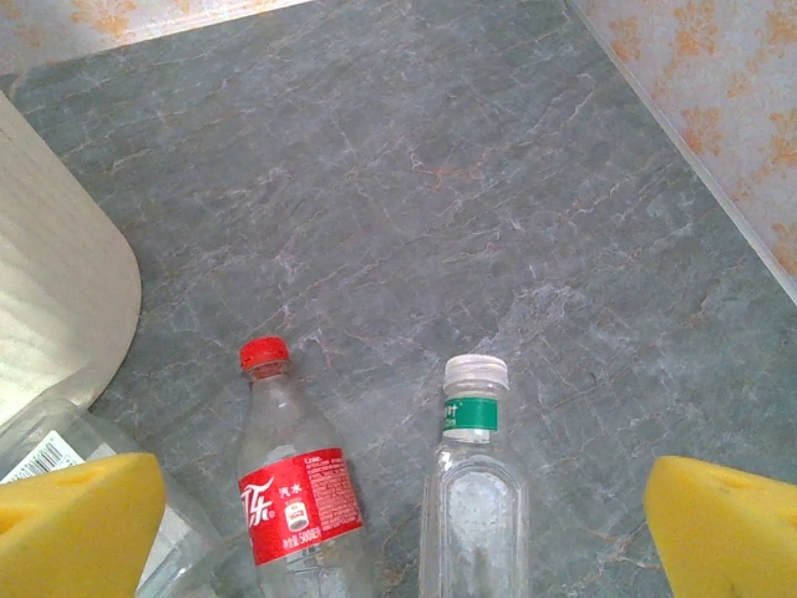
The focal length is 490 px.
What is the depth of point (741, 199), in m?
0.45
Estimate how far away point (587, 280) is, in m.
0.37
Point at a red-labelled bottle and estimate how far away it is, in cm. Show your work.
Pixel: (294, 482)
Opposite edges: (239, 483), (345, 461)
Span in pixels = √((345 − 239)² + (483 − 461)²) = 108 px
Physical span ≈ 5.9 cm
Depth = focal length × physical span / span in pixels = 490 × 5.9 / 108 = 26.8 cm
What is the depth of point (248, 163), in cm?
42.5
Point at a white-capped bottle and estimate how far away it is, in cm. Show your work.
Pixel: (475, 535)
Opposite edges: (427, 476), (527, 476)
Span in pixels = 527 − 427 = 100 px
Physical span ≈ 5.5 cm
Depth = focal length × physical span / span in pixels = 490 × 5.5 / 100 = 26.9 cm
